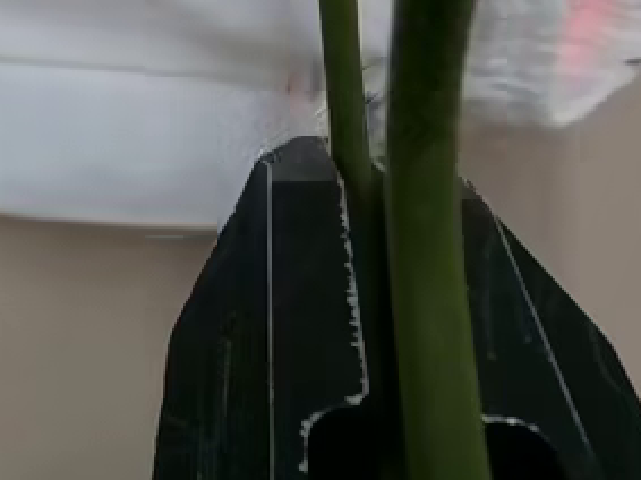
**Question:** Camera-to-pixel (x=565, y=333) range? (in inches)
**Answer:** 2.7

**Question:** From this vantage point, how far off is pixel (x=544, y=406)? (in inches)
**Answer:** 2.5

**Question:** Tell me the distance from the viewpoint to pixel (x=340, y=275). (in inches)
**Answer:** 2.7

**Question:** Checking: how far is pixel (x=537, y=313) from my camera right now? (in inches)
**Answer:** 2.7

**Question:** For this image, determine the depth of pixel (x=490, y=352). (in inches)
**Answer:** 2.6

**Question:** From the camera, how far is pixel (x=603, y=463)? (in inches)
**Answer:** 2.5

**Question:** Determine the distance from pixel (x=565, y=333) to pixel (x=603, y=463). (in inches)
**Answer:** 0.4

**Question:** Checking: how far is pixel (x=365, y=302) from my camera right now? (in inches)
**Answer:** 2.7

